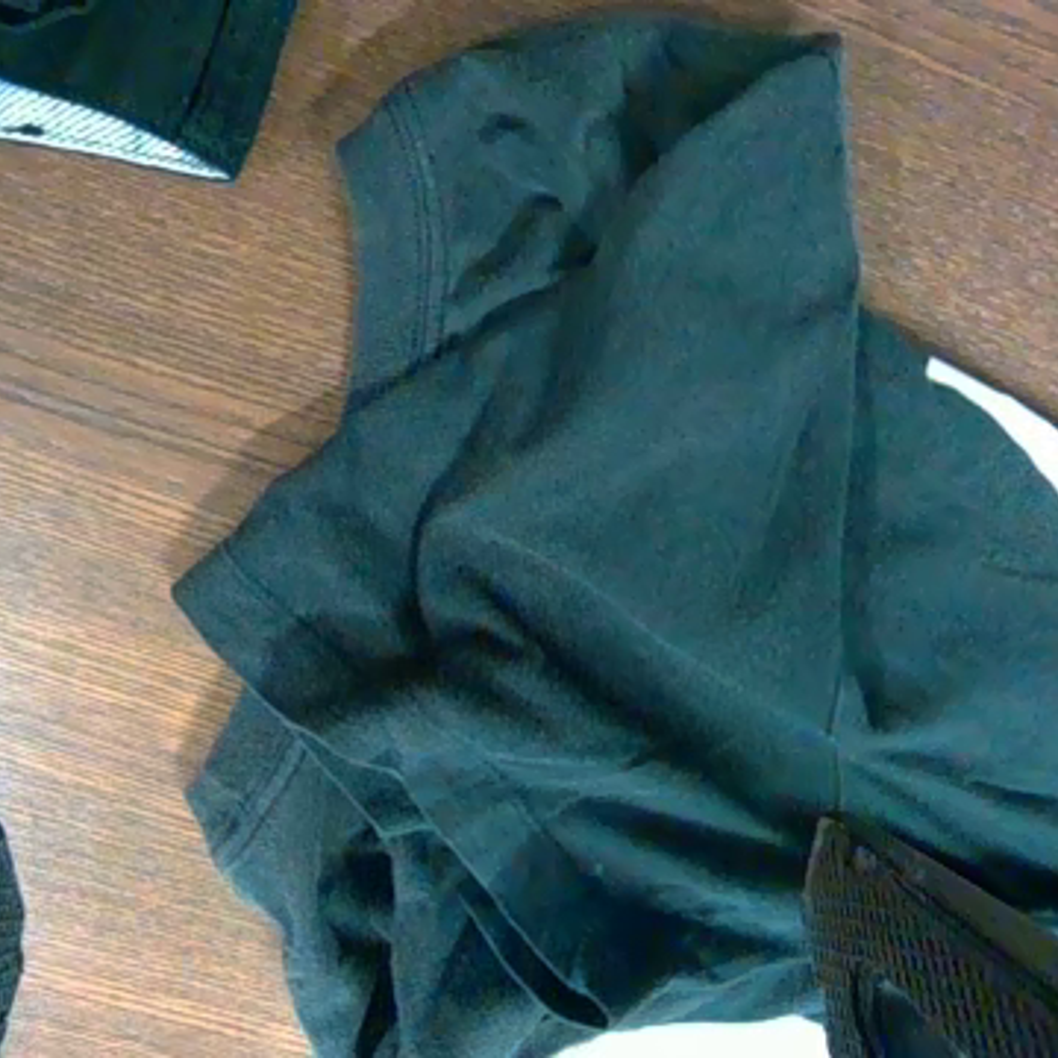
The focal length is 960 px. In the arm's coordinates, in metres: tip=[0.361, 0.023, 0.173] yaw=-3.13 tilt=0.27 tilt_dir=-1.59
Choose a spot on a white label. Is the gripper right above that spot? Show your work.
White label: at (1047, 468)
Where the gripper would land: (412, 532)
Gap right in the picture ≈ 0.184 m
Gap up in the picture ≈ 0.019 m
Picture right, in the arm's axes = (cos(yaw), sin(yaw)) = (cos(-3.13), sin(-3.13)) = (-1.000, -0.012)
Picture up, in the arm's axes = (-sin(yaw), cos(yaw)) = (0.012, -1.000)
Move = gap right × picture right + gap up × picture up = 0.184 × (-1.000, -0.012) + 0.019 × (0.012, -1.000) = (-0.184, -0.021) m
Goal = tip + move = (0.361, 0.023) + (-0.184, -0.021) = (0.177, 0.002) m
Distance to move = √((-0.184)² + (-0.021)²) = 0.185 m
Lined up (within 0.02 m)? 0.185 ≥ 0.02, so no
